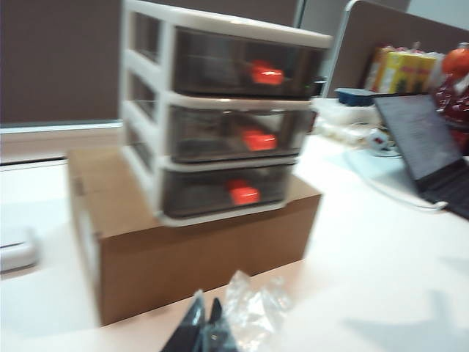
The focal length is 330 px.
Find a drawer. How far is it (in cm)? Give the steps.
Location: (214, 64)
Edge pixels: (242, 95), (250, 39)
Size in the image = √((250 − 242)² + (95 − 39)²) = 57 px
Real size ≈ 4.0 cm
Depth = focal length × real size ÷ size in the image = 330 × 4.0 ÷ 57 = 23.2 cm
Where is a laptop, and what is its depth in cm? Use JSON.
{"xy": [437, 166], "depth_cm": 71.2}
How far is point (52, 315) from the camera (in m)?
0.284
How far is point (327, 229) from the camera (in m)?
0.479
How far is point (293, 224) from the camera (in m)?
0.368
